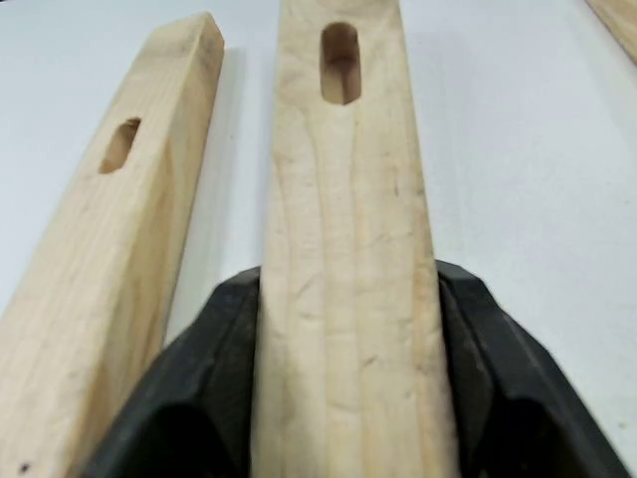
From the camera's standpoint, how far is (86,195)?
9.5 cm

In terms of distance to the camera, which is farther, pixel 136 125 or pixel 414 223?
pixel 136 125

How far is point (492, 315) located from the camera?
0.062 meters

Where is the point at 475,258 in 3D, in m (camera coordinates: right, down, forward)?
(0.048, 0.001, 0.101)

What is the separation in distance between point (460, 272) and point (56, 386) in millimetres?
99

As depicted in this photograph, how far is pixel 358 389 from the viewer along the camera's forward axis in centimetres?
6.5

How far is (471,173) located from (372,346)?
0.083m

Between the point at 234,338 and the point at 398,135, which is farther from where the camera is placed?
the point at 398,135

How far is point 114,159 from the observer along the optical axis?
0.358ft

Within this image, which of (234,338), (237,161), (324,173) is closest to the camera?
(234,338)

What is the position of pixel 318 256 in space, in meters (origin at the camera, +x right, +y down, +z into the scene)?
(-0.003, 0.001, 0.078)

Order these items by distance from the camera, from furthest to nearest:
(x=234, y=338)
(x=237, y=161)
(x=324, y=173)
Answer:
(x=237, y=161)
(x=324, y=173)
(x=234, y=338)

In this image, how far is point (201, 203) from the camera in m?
0.122

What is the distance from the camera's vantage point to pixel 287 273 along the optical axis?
77mm

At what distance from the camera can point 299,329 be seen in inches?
2.81

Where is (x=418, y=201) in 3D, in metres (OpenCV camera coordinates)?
(0.023, -0.014, 0.079)

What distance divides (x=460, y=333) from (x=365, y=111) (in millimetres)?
69

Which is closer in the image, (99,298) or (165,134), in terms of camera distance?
(99,298)

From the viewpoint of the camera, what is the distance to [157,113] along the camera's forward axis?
0.117 m

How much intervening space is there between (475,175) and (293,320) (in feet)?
0.293

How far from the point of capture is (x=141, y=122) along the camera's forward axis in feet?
0.379

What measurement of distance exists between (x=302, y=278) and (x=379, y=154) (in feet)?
0.137
